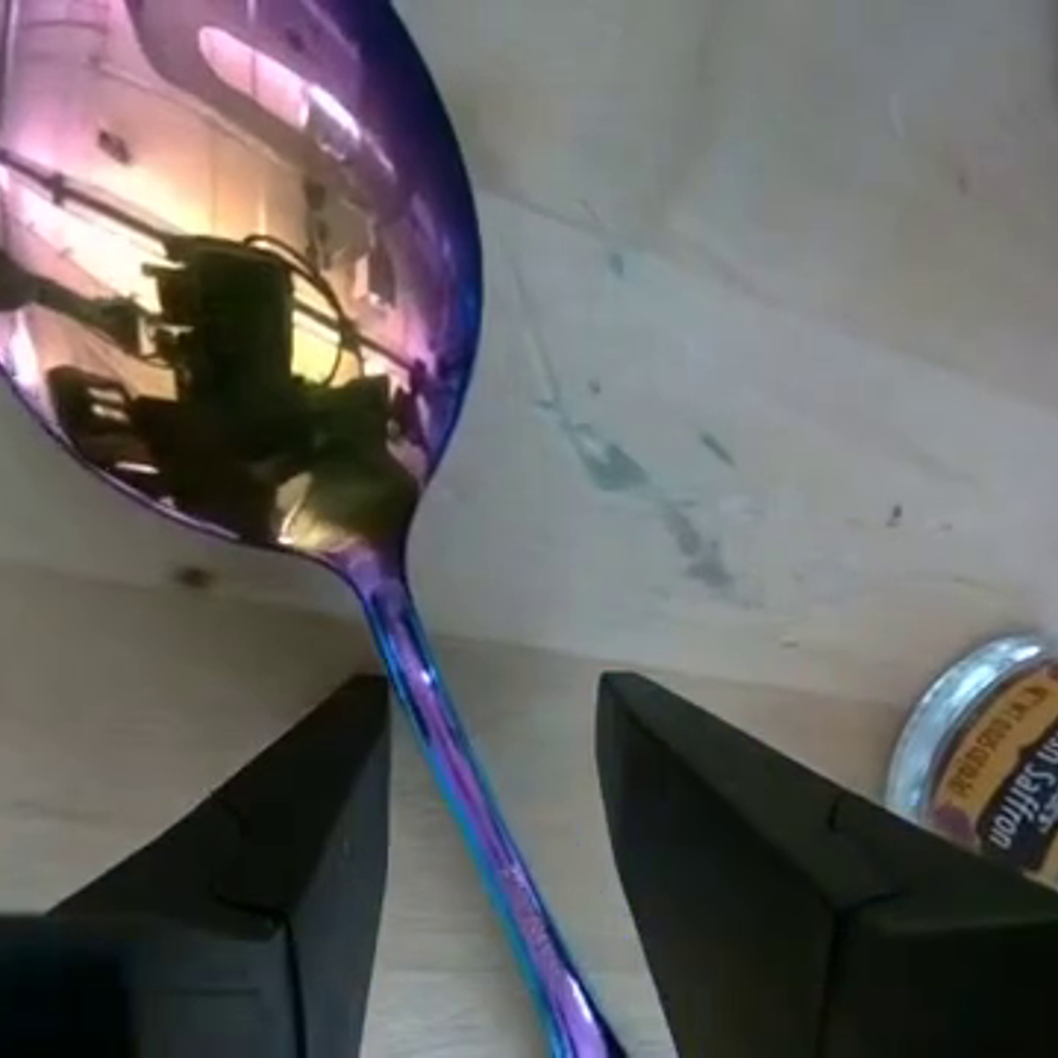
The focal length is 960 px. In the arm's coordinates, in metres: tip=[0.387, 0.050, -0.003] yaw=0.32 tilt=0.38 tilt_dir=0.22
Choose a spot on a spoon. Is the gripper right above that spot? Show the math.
Spoon: at (189, 163)
Spot straight below the gripper: (479, 699)
Offset right in the image ≈ -0.029 m
Offset up in the image ≈ 0.058 m
Image right, in the arm's axes = (cos(yaw), sin(yaw)) = (cos(0.32), sin(0.32)) = (0.949, 0.315)
Image up, in the arm's axes = (-sin(yaw), cos(yaw)) = (-0.315, 0.949)
Move = offset right × image right + offset up × image up = -0.029 × (0.949, 0.315) + 0.058 × (-0.315, 0.949) = (-0.046, 0.046) m
Target = tip + move = (0.387, 0.050) + (-0.046, 0.046) = (0.341, 0.096) m
Distance to move = √((-0.046)² + 0.046²) = 0.065 m
Lined up (within 0.02 m)? 0.065 ≥ 0.02, so no
